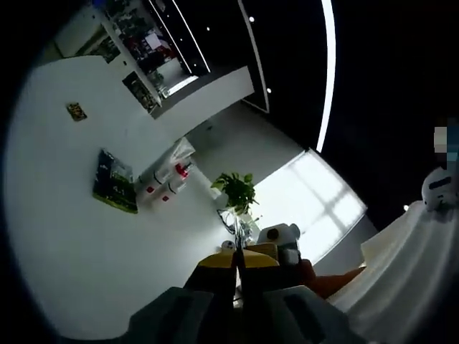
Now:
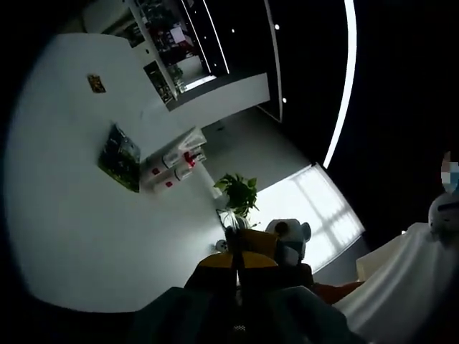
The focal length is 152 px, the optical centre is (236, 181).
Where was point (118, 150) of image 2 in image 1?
[110, 174]
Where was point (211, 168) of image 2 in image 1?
[206, 169]
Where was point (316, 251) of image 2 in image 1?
[322, 235]
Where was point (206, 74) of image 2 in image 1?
[187, 75]
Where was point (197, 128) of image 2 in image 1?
[184, 138]
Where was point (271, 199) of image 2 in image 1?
[270, 191]
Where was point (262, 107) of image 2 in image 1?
[247, 100]
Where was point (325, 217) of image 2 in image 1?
[326, 200]
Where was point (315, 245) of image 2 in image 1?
[320, 229]
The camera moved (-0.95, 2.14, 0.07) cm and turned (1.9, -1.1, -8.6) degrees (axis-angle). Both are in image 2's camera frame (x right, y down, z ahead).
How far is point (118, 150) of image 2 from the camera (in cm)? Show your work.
Match in image 1: (110, 174)
Lens distortion: too large to triangulate
Depth by eye ~ 25.1 cm
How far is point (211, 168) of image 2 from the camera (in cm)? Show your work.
Match in image 1: (206, 169)
Lens distortion: small
With the camera's turn undone = (206, 169) rotated by (-1.9, 1.1, 8.6) degrees = (211, 170)
Shift in y = 170 - 168 = 2 px, too small to triangulate
Depth by eye ~ 301.1 cm
